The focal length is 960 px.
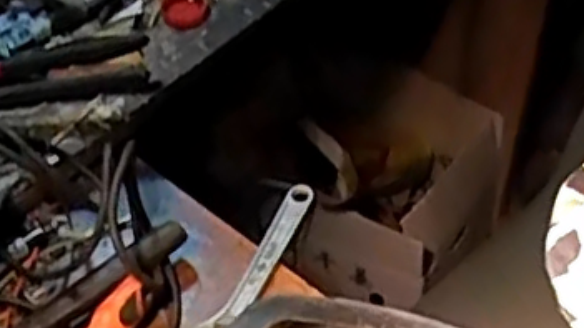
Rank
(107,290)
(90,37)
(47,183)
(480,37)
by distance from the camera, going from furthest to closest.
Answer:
(480,37)
(90,37)
(47,183)
(107,290)

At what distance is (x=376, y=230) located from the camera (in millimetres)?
1441

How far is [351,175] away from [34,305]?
2.337 ft

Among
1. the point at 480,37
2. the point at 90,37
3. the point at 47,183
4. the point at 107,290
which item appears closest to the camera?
the point at 107,290

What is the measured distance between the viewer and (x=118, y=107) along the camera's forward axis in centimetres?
78.5

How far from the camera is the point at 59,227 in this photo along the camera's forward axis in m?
0.73

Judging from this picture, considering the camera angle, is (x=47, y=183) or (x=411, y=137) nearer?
(x=47, y=183)

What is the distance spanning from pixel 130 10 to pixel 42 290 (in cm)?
28.8

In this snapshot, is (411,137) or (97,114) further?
(411,137)

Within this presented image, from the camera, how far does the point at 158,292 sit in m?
0.66

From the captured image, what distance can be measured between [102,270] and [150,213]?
78 millimetres

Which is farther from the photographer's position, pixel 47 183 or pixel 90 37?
pixel 90 37

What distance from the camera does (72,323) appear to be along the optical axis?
661 mm

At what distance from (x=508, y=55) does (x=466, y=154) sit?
15.5cm

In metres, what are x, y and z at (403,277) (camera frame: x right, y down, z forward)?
(0.171, 0.173, 1.466)

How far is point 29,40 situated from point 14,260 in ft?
0.70

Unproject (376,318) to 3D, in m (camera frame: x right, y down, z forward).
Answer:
(0.052, 0.095, 0.584)

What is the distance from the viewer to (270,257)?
0.70 m

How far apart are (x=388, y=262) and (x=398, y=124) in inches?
8.35

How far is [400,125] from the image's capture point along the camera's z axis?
148.0cm

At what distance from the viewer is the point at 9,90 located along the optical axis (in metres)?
0.77

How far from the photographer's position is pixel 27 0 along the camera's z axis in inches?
33.37

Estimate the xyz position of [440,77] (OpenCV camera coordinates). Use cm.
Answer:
(22.5, -13.1, 146.7)
